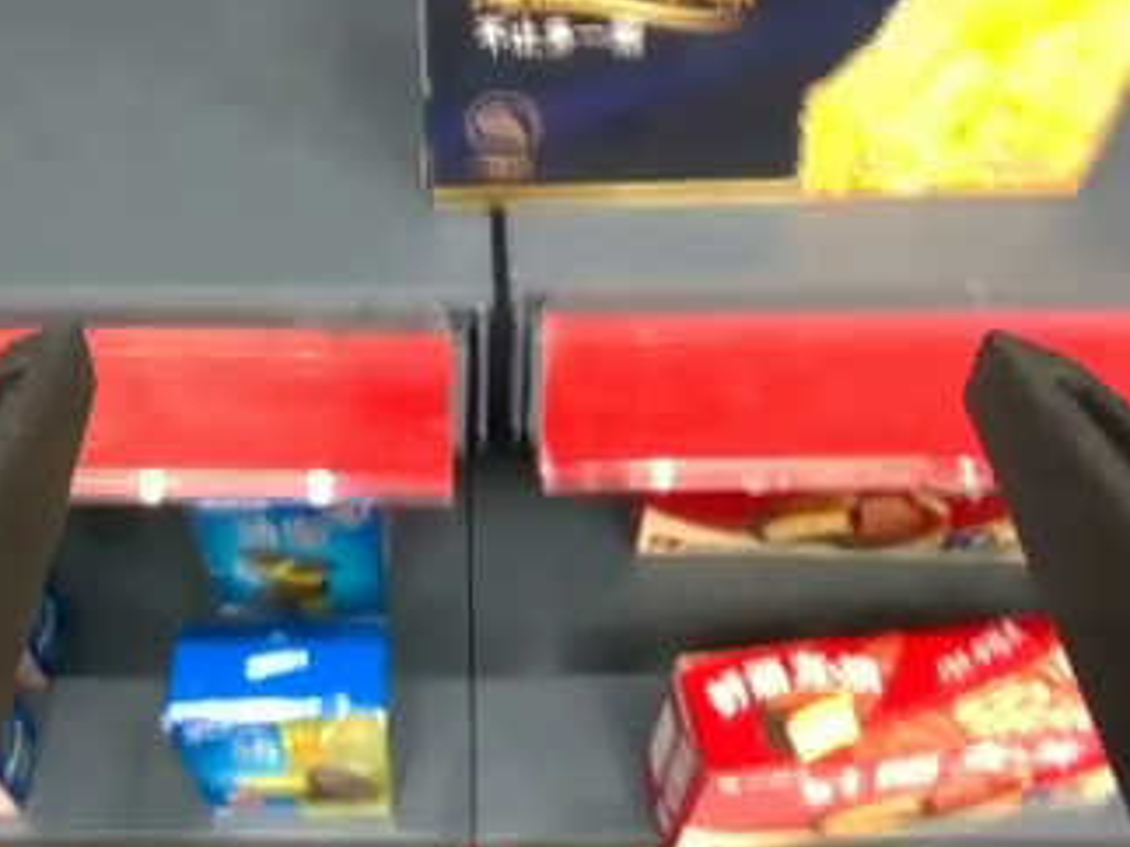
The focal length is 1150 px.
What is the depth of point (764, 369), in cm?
25.9
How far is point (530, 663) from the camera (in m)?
0.634
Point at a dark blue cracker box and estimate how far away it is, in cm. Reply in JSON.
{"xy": [278, 684], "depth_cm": 49.9}
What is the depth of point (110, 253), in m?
0.270
